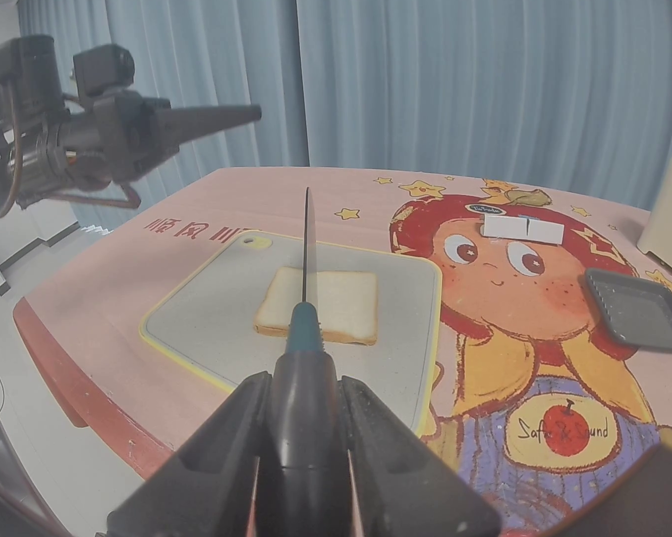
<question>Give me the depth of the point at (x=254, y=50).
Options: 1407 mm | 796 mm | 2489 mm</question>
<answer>796 mm</answer>
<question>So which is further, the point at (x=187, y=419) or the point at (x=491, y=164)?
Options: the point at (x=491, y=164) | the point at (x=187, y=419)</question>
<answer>the point at (x=491, y=164)</answer>
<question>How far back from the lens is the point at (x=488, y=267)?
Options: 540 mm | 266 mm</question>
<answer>266 mm</answer>
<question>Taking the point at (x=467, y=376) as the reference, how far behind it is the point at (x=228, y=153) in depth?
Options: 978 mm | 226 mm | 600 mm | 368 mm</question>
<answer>978 mm</answer>
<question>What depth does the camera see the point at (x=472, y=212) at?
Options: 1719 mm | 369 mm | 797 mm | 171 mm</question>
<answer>369 mm</answer>
